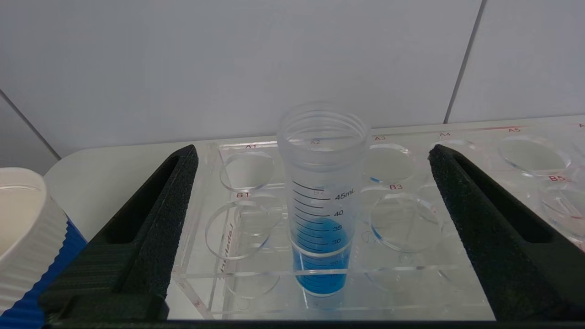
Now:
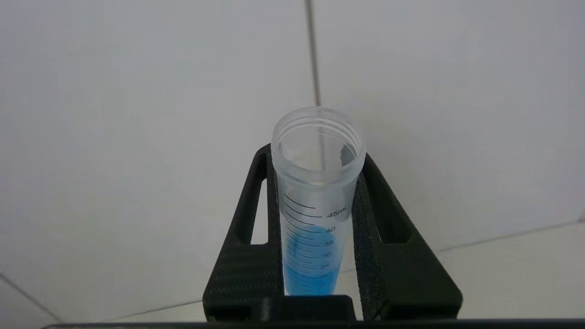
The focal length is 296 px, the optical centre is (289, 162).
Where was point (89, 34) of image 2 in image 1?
out of view
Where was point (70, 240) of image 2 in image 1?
out of view
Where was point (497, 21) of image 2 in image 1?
out of view
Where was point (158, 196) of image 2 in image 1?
out of view
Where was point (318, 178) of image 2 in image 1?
moved
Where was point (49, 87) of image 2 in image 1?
out of view
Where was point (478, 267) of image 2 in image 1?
out of view
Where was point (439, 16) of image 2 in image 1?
out of view
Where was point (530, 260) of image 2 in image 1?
out of view
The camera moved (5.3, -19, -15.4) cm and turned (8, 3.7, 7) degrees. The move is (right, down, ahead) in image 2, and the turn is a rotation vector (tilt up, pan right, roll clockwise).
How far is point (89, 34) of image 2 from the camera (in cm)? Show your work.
Match in image 1: out of view, so can't triangulate
Depth by eye ≈ 21.9 cm
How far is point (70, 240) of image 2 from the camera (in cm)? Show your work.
Match in image 1: out of view, so can't triangulate
Depth by eye ≈ 34.2 cm
